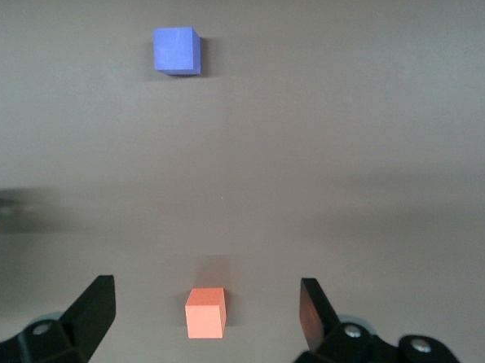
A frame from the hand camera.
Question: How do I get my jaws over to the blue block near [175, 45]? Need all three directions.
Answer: Left: 6.8 cm, up: 20.7 cm, forward: 32.9 cm.

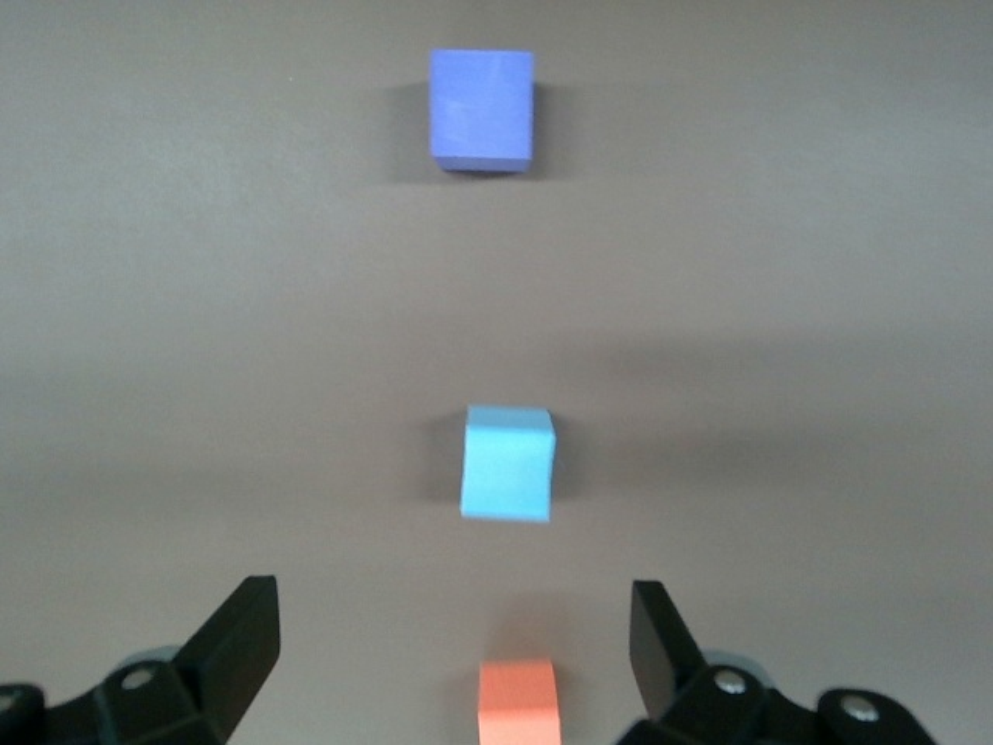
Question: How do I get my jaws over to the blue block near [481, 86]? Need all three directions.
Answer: Right: 0.2 cm, up: 20.6 cm, forward: 21.2 cm.

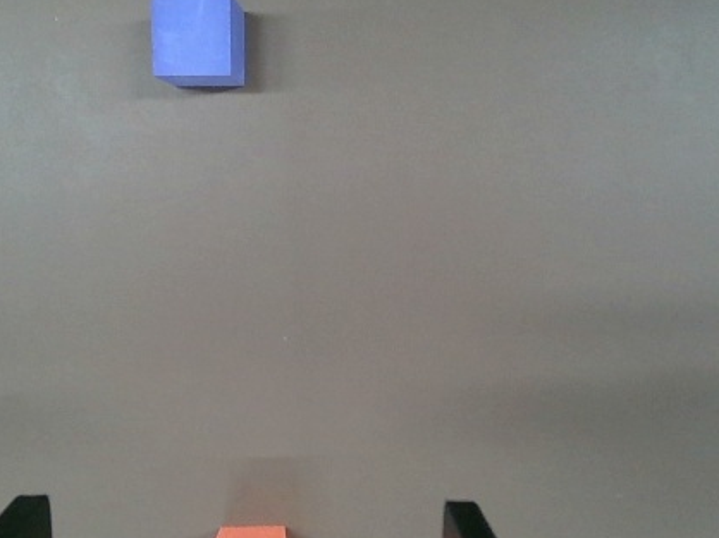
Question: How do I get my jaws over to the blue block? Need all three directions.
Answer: Left: 5.8 cm, up: 20.0 cm, forward: 35.1 cm.

